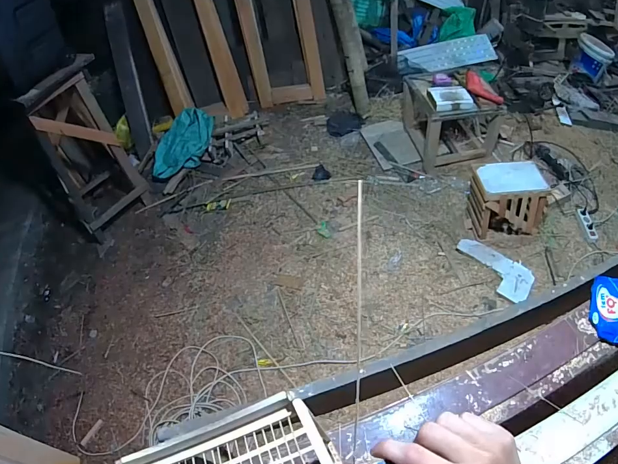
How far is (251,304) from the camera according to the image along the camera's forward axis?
152.1cm

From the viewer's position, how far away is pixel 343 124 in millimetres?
2180

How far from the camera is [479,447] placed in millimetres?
229

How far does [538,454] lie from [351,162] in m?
1.656

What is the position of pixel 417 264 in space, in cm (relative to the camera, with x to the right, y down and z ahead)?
(42.8, 12.1, 153.4)

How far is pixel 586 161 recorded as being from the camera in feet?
5.838

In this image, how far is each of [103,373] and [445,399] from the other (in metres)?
1.330

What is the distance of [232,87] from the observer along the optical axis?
2.309 meters

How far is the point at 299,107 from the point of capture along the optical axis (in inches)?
93.14

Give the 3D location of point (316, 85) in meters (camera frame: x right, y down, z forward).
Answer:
(0.047, -0.918, 2.378)

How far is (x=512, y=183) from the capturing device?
4.470 feet

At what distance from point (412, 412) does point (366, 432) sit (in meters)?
0.094

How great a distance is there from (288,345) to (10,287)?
1593 mm

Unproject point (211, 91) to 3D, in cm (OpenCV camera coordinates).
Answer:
(-59.4, -88.1, 232.4)

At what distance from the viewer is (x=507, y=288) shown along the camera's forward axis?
4.544 feet

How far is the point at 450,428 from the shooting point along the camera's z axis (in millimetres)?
246

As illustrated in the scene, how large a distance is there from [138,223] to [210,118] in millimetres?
684

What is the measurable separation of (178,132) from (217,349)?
1.240 metres
